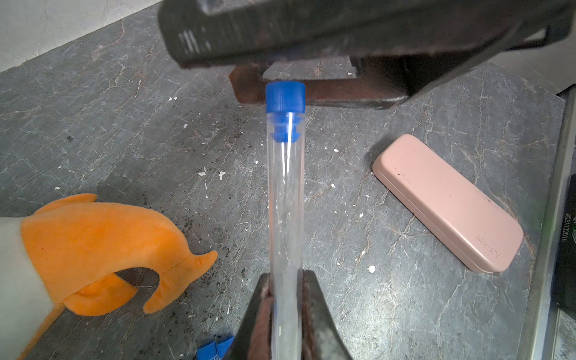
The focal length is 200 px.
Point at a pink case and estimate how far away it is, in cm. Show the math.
Pixel: (471, 224)
Edges: (428, 228), (468, 181)
Apparent span = sqrt((468 - 428)^2 + (228 - 181)^2) = 62 px
Physical span: about 7.3 cm
Distance from the camera = focal length * physical span / apparent span = 200 * 7.3 / 62 = 23.5 cm
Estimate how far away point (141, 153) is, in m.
0.26
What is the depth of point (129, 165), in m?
0.25
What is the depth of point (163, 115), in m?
0.29
